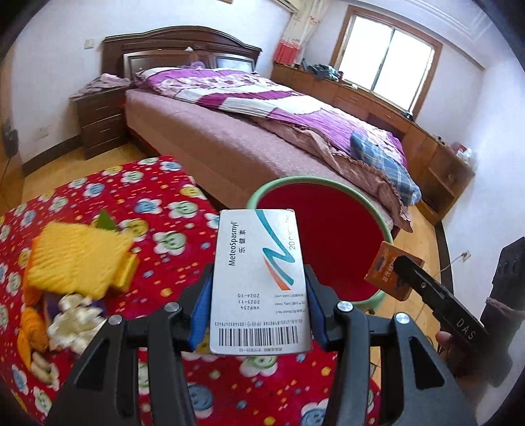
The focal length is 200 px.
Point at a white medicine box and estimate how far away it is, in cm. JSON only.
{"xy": [259, 279], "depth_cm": 10.1}
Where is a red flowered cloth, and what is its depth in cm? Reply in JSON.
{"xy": [157, 210], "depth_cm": 24.9}
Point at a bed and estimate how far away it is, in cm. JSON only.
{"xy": [279, 125], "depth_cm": 80.9}
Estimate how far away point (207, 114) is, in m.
0.88
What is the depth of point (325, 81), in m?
2.35
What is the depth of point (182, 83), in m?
1.18
